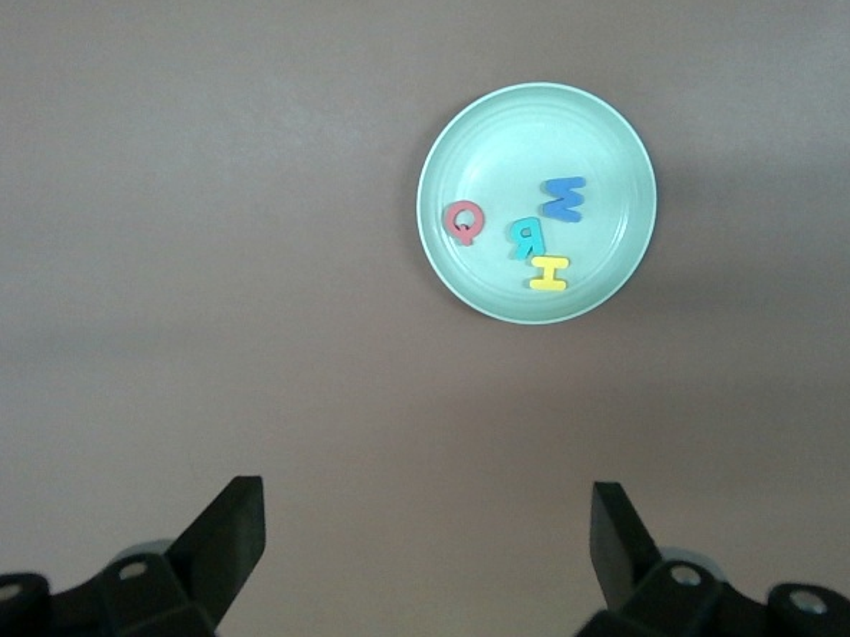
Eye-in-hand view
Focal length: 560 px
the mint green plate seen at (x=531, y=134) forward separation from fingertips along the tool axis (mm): 320
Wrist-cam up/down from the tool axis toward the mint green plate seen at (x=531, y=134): up
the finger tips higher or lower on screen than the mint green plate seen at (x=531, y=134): lower
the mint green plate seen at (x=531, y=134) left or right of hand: right
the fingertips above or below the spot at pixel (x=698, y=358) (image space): below
